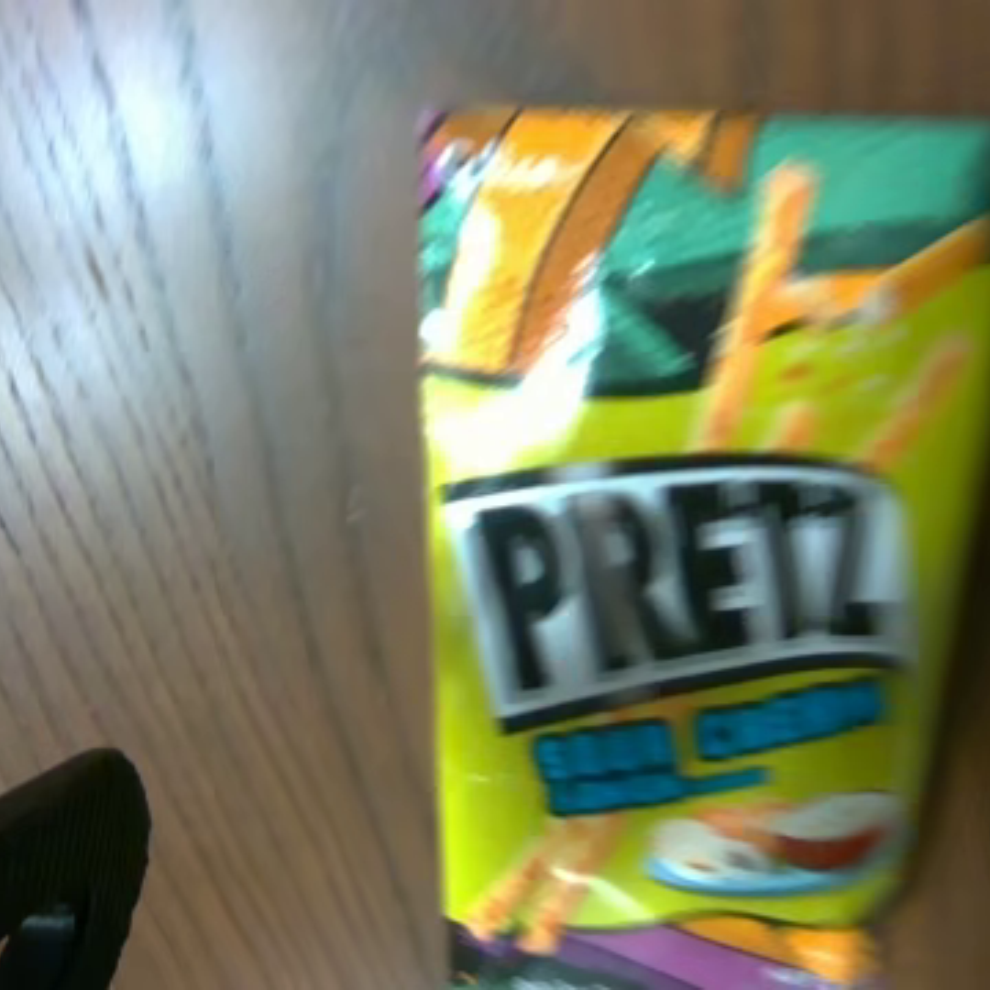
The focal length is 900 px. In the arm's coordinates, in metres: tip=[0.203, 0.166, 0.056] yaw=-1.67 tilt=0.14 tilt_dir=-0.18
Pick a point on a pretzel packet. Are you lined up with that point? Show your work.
Pretzel packet: pixel (721, 279)
Going straight down, the gripper lands at: (556, 679)
Gap right in the picture ~ 0.020 m
Gap up in the picture ~ 0.054 m
Picture right, in the arm's axes = (cos(yaw), sin(yaw)) = (cos(-1.67), sin(-1.67)) = (-0.099, -0.995)
Picture up, in the arm's axes = (-sin(yaw), cos(yaw)) = (0.995, -0.099)
Move = gap right * picture right + gap up * picture up = 0.020 * (-0.099, -0.995) + 0.054 * (0.995, -0.099) = (0.052, -0.025) m
Goal = tip + move = (0.203, 0.166) + (0.052, -0.025) = (0.255, 0.141) m
Distance to move = sqrt(0.052**2 + (-0.025)**2) = 0.058 m
Lined up (within 0.02 m)? 0.058 >= 0.02, so no
